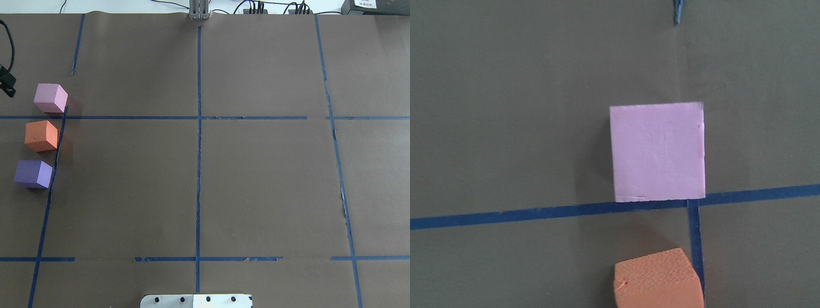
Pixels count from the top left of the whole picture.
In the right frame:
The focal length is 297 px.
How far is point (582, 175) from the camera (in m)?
0.259
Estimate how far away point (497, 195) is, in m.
0.261
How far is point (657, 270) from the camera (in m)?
0.230
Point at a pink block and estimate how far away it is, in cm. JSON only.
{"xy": [657, 152], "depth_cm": 19.7}
